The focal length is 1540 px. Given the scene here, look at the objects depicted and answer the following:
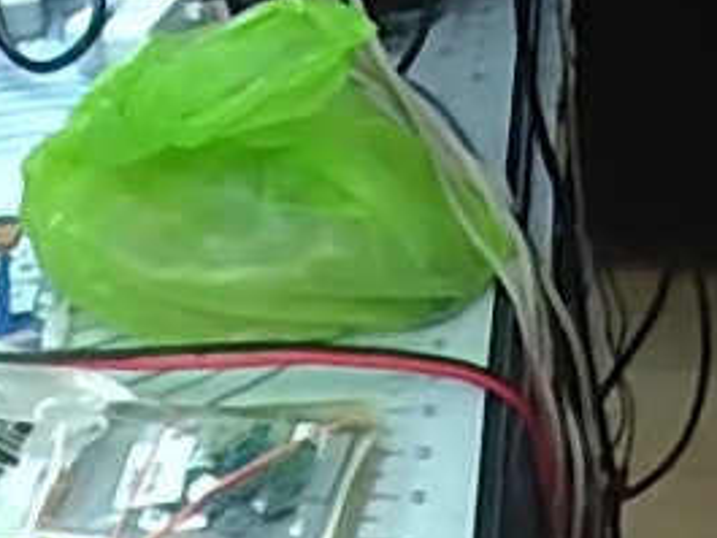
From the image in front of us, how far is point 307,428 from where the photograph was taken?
18.09 inches

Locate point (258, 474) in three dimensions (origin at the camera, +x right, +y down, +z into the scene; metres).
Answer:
(-0.028, 0.058, 0.438)

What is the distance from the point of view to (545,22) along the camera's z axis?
32.54 inches

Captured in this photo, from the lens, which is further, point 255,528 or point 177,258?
point 177,258

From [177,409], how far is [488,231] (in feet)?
0.444

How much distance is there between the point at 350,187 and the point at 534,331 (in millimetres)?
107

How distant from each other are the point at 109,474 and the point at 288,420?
0.183ft

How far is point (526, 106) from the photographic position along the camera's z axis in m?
0.639

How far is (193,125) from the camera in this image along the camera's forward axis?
475 millimetres

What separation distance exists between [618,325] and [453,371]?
1.572 ft

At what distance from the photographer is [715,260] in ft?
7.222

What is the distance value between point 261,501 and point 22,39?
41.0cm

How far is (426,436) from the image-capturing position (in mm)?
483

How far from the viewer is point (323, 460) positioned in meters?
0.449

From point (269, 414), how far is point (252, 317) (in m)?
0.045

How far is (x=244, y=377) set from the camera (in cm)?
48.5

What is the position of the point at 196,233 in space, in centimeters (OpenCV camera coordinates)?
(-5.2, -1.1, 49.5)

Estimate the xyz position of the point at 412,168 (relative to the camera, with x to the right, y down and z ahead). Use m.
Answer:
(0.018, -0.034, 0.523)

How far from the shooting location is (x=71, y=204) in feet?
1.711
